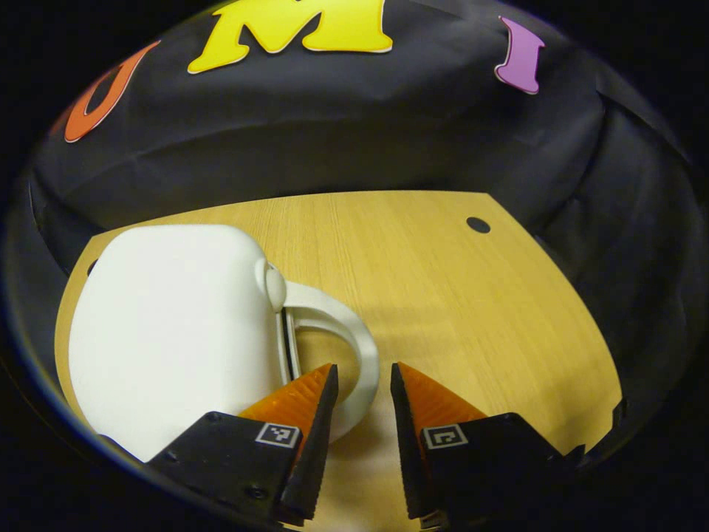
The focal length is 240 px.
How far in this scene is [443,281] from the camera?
0.321m

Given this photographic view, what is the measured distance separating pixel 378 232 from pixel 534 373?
1.125 ft

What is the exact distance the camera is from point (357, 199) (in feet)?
1.455

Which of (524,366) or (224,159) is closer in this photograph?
(524,366)

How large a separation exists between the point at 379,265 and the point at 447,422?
27.4 cm

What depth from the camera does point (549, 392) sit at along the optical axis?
0.187 metres

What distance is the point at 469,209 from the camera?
461mm

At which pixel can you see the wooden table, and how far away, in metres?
(462, 309), 0.286 metres

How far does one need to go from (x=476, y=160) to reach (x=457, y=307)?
0.400 m

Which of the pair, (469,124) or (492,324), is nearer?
(492,324)

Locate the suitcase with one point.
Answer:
(175,333)

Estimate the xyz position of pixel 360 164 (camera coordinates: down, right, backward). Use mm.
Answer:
(-220, 8, -414)

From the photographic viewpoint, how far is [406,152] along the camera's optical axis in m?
0.407

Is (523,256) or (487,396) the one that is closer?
(487,396)

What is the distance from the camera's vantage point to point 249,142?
0.328 m

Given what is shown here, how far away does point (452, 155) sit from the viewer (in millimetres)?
422

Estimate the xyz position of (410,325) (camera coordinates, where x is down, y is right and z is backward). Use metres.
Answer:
(0.081, 0.067, -0.270)

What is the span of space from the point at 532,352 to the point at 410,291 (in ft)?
0.676

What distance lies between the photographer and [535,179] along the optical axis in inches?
17.40
